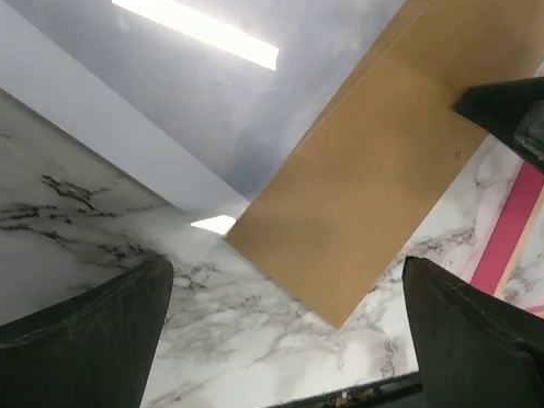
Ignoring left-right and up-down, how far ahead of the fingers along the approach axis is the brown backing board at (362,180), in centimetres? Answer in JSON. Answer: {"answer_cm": 5.6}
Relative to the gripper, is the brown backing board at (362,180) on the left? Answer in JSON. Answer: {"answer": false}
